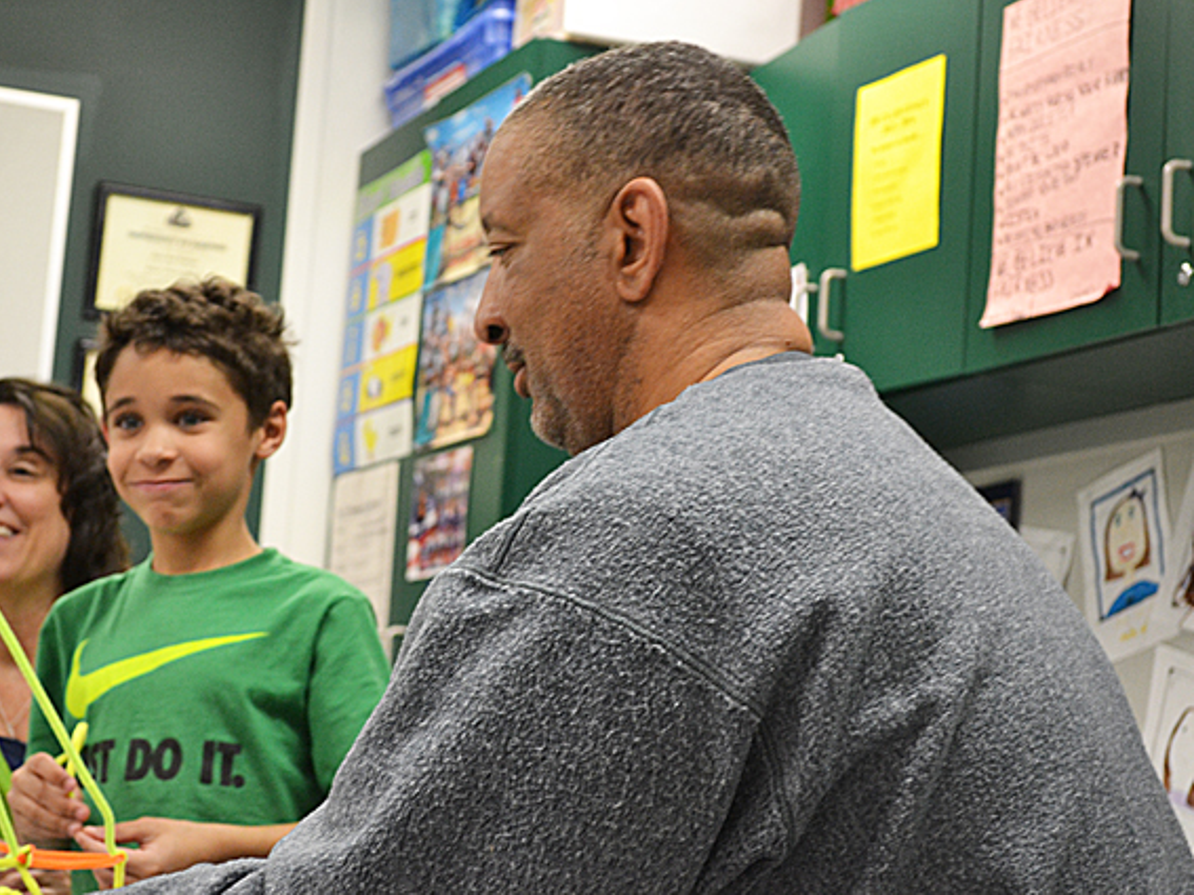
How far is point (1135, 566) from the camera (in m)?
2.133
